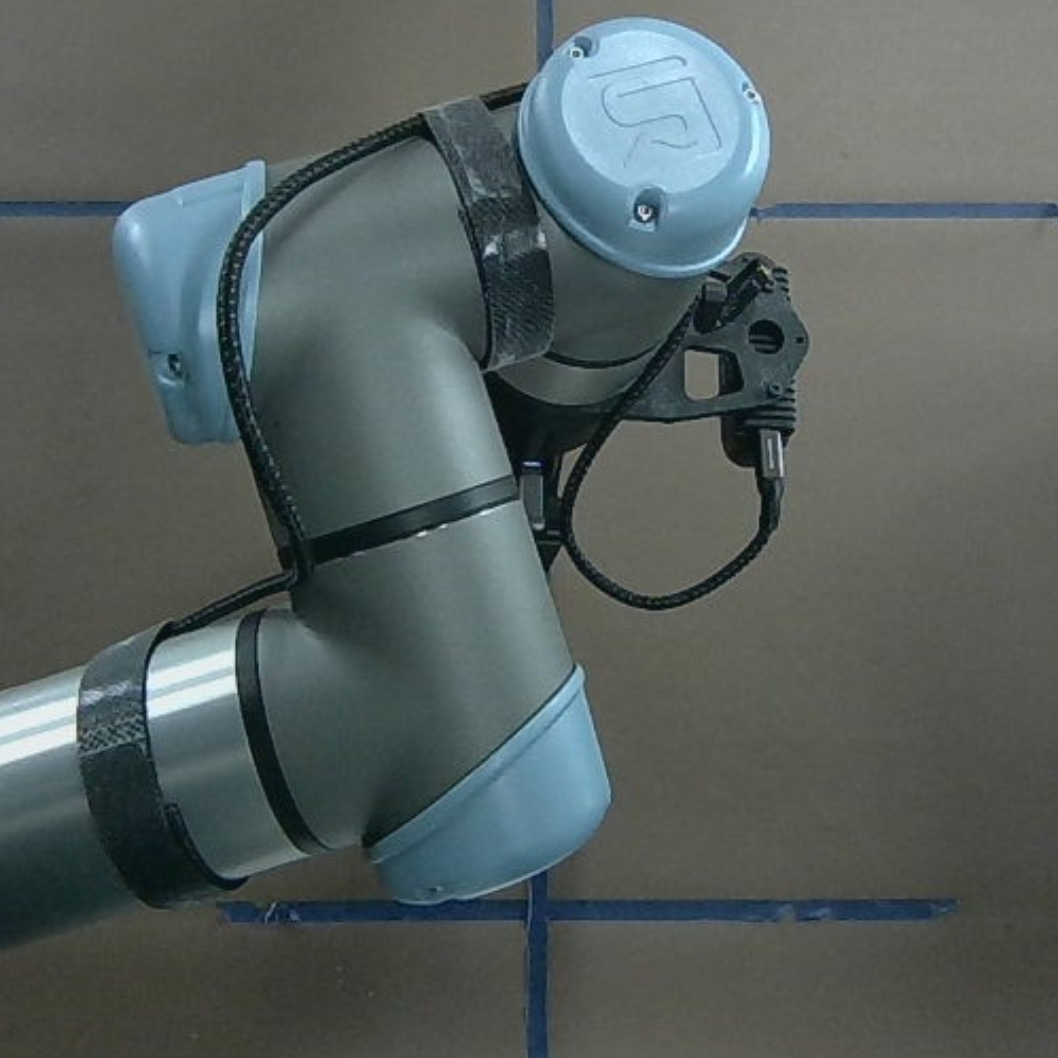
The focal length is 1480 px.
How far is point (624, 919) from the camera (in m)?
0.758
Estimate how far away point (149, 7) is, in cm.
94.3
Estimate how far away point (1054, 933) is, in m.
0.755
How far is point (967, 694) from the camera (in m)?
0.793
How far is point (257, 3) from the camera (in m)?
0.946
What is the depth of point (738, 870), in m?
0.766
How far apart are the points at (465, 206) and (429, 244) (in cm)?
1.6
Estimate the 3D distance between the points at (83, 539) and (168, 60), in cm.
31.1
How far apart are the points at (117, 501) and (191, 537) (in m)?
0.048
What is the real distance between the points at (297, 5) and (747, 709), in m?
0.517
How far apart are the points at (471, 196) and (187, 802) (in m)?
0.189
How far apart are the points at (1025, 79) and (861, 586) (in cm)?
34.7
